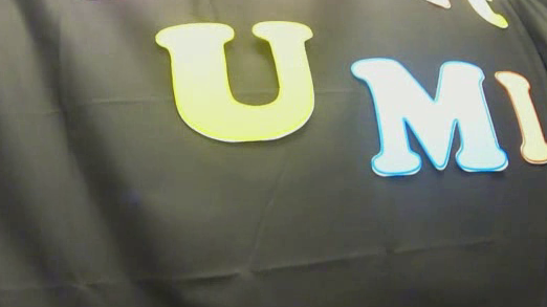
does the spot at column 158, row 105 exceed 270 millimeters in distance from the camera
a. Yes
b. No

a

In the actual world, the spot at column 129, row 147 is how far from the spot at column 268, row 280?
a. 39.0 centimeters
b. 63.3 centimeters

a

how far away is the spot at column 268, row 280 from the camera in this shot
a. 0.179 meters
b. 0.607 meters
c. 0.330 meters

b

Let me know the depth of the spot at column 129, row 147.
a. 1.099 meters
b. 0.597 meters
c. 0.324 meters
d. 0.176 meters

b

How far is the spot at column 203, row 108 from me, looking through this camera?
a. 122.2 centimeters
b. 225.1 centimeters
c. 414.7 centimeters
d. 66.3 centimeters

d

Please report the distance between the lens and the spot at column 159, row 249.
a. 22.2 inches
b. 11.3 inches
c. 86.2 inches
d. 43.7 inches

a

